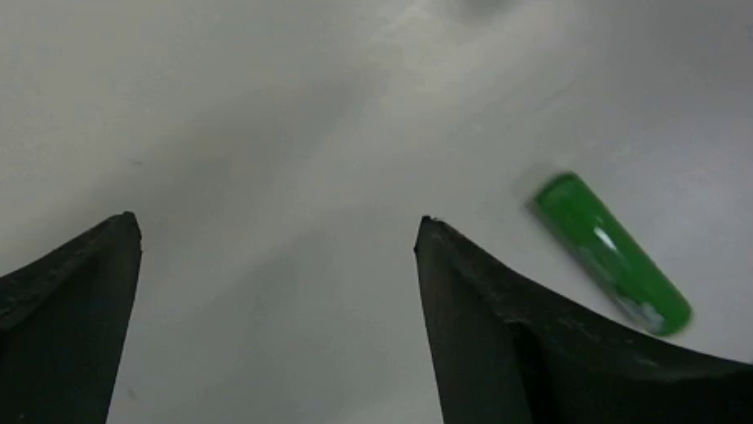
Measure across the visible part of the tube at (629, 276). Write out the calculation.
True span ~ 7.1 cm
Endpoints: (546, 183), (678, 332)
Span in the image = sqrt((678 - 546)**2 + (332 - 183)**2) = 199 px
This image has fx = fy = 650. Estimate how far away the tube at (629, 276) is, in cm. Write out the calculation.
Distance = focal length * true span / span in the image = 650 * 7.1 / 199 = 23.2 cm
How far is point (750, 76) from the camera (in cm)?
23.4
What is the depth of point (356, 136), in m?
0.244
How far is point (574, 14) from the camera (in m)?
0.236
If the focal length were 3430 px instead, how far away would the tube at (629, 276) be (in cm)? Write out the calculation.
Distance = focal length * true span / span in the image = 3430 * 7.1 / 199 = 122.4 cm
